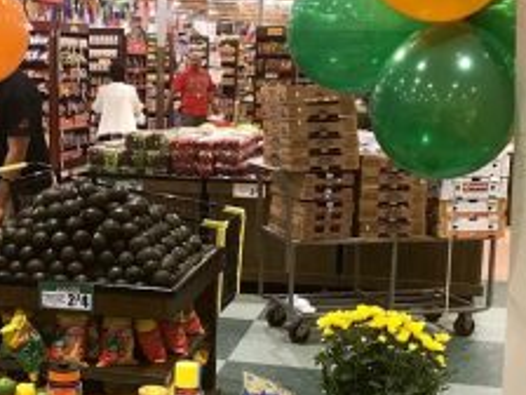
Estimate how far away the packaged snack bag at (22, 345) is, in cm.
420.3
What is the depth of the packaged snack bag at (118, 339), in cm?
434.0
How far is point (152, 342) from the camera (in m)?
4.375
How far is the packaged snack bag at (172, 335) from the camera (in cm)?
445.3
